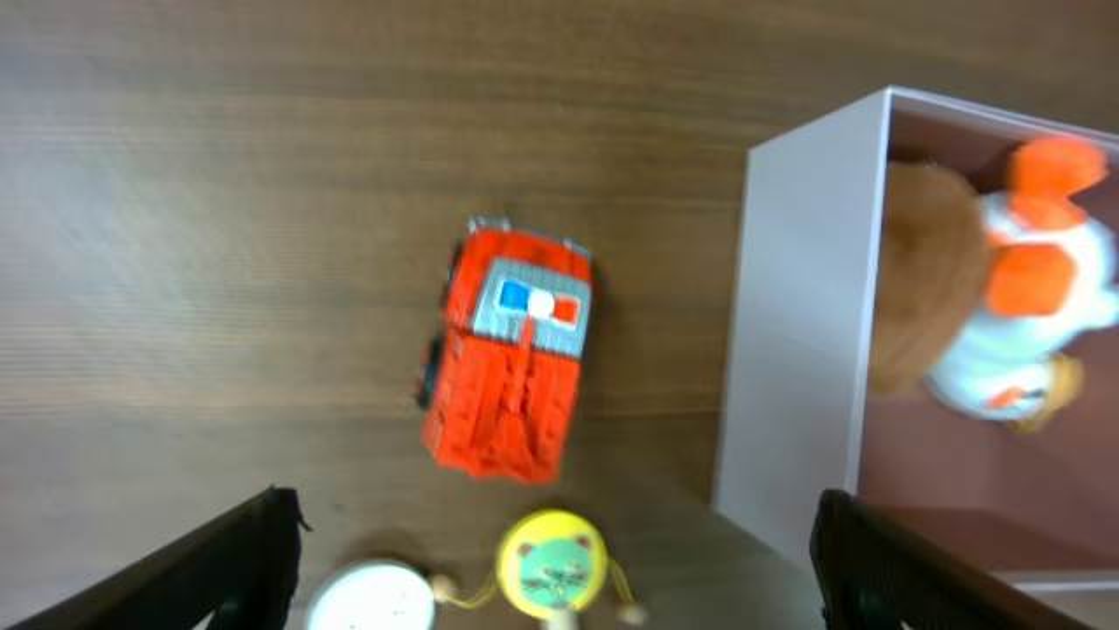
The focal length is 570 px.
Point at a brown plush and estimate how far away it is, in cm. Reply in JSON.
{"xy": [934, 252], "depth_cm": 22.2}
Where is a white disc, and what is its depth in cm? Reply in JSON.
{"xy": [375, 597], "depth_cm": 23.9}
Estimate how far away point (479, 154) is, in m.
0.264
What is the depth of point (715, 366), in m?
0.295
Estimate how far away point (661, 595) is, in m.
0.290
